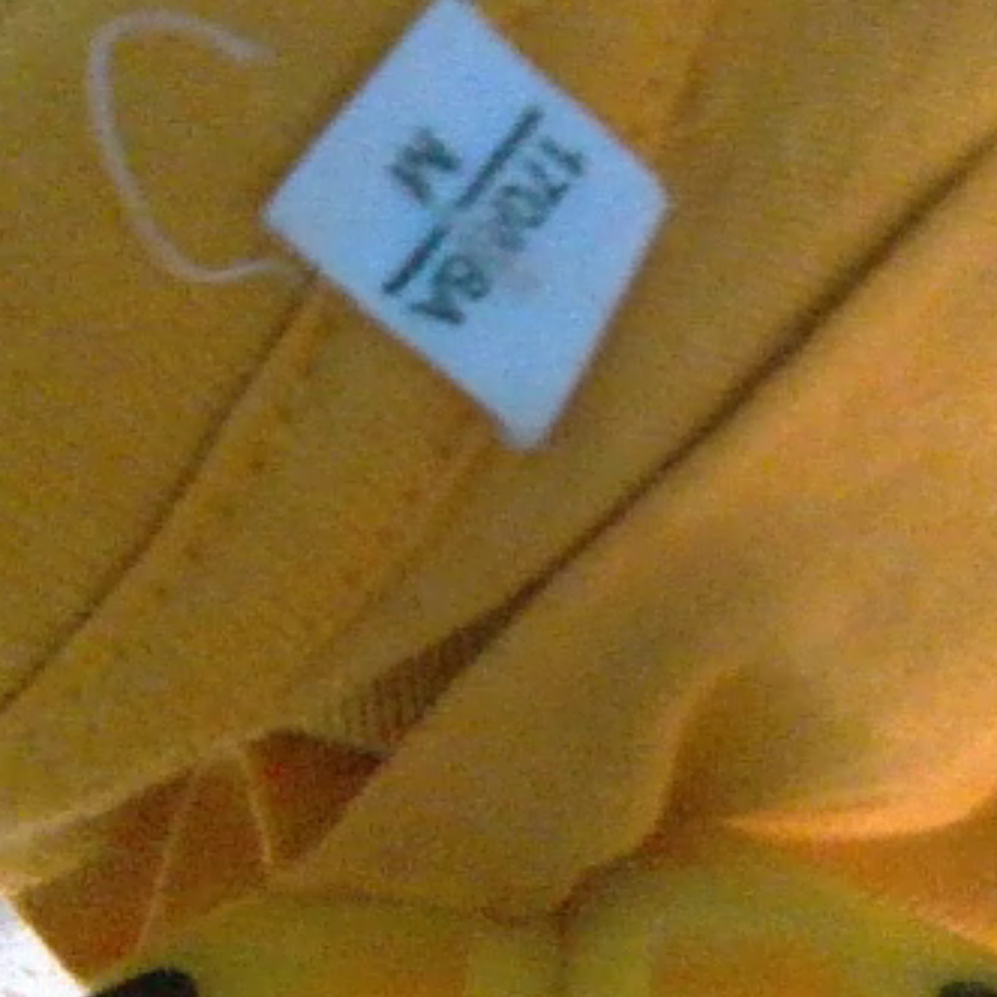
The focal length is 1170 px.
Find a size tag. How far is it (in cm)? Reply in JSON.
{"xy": [466, 211], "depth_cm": 6.7}
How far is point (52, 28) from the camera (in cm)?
6.4
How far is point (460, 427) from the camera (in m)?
0.07
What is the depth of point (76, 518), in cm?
6.6
